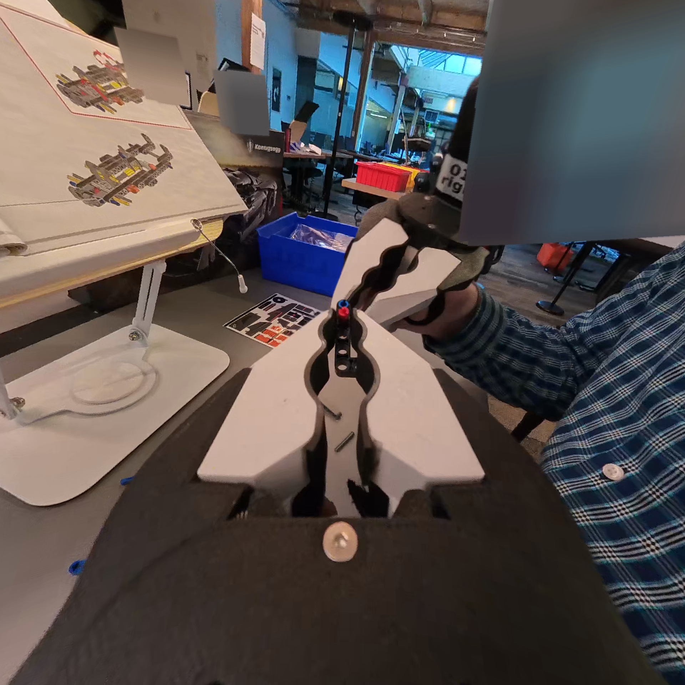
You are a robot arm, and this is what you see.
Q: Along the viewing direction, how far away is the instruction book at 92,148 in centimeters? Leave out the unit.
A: 24.5
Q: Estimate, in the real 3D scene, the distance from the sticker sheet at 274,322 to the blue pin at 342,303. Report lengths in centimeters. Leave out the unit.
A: 37.0
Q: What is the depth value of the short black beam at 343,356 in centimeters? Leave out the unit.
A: 13.3
